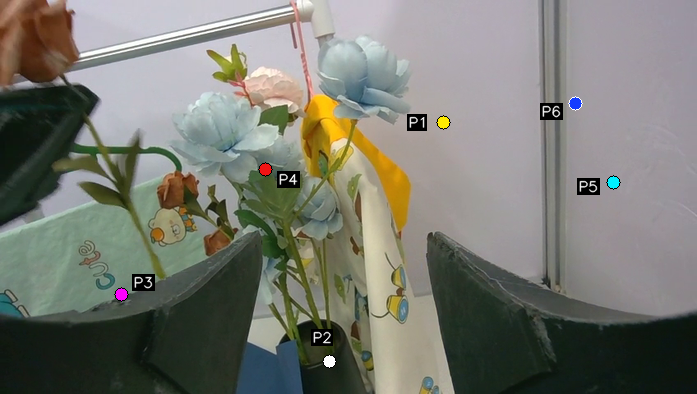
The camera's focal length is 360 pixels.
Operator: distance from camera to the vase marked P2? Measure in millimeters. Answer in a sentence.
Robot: The camera's distance to the vase marked P2 comes out to 322mm.
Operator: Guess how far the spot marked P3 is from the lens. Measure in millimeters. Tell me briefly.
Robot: The depth at the spot marked P3 is 581mm.
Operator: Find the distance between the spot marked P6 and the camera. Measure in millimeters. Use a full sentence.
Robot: Measured from the camera, the spot marked P6 is 557mm away.
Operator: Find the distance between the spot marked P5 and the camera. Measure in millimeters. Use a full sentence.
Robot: From the lens, the spot marked P5 is about 497mm away.
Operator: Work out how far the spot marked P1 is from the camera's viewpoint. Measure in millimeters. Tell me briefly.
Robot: The depth at the spot marked P1 is 640mm.
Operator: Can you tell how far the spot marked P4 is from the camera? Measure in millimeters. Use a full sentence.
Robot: Relative to the camera, the spot marked P4 sits at a depth of 286mm.
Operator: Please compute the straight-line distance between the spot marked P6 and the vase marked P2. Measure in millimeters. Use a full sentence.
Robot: Taking depth into account, the spot marked P6 and the vase marked P2 are 536mm apart.
